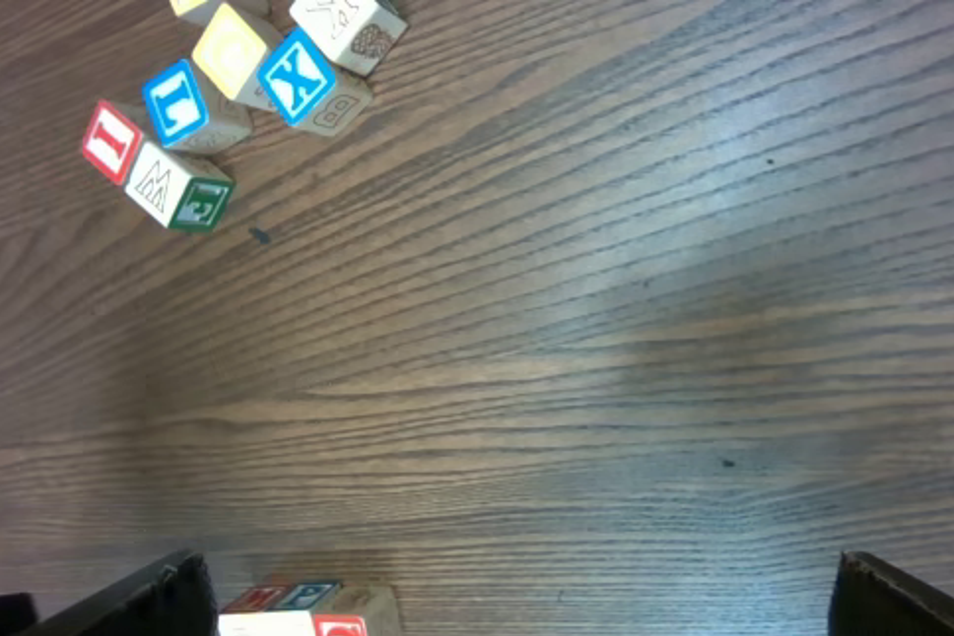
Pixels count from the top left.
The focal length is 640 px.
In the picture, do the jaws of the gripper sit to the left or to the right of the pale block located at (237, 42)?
right
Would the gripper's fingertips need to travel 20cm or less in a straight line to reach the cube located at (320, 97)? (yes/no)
no
